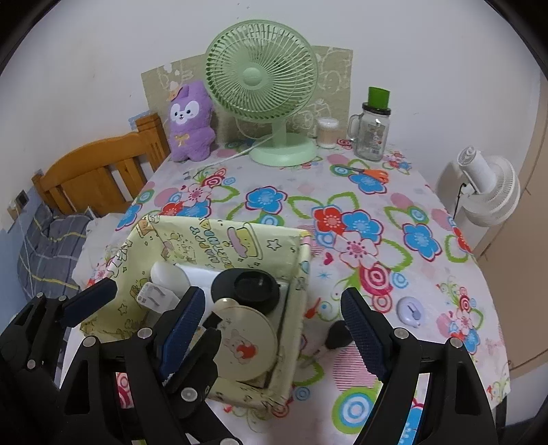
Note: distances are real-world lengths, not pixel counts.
the point at x=230, y=67 to the point at x=290, y=153 straight line: 23.9 cm
the point at x=397, y=260 distance to camera: 27.1 cm
est. distance the point at x=395, y=110 to the point at x=271, y=330: 66.4 cm
the point at x=395, y=110 depth: 47.7 cm
the point at x=290, y=153 or the point at x=364, y=230 in front: the point at x=364, y=230
the point at x=175, y=367 z-depth: 6.6 cm
